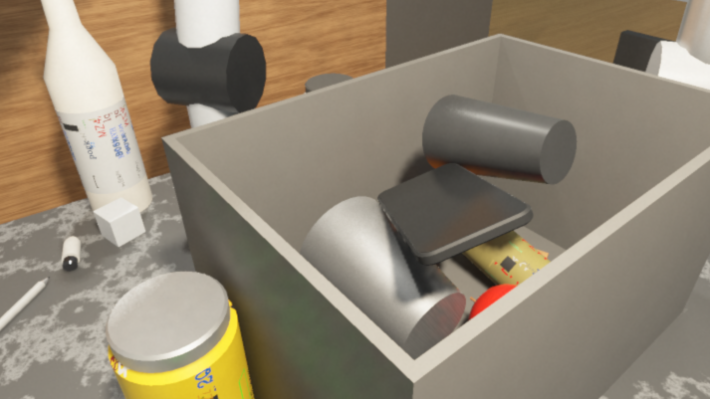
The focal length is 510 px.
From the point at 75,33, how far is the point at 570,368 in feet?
1.870

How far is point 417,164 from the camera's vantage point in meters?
0.552

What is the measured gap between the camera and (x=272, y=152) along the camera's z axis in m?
0.421

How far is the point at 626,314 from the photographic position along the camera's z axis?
1.190 ft

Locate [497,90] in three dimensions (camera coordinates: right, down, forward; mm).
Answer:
(163, -125, 575)

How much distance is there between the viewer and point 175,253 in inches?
23.48

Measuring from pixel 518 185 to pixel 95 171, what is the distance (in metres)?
0.510

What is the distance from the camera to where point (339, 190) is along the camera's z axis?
0.492m

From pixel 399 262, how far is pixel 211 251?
0.442 ft

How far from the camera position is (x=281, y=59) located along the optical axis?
102.9 centimetres

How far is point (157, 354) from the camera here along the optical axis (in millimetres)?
295

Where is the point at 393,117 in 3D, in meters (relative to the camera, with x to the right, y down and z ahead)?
(0.038, -0.080, 0.495)

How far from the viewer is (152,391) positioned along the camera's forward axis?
0.304m

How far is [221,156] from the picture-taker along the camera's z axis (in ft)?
1.286

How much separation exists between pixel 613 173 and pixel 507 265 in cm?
14.1

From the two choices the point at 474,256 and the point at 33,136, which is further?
the point at 33,136

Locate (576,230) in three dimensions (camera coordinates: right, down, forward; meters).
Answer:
(0.244, 0.034, 0.562)

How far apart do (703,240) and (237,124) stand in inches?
15.35

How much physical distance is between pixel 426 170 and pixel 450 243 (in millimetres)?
293
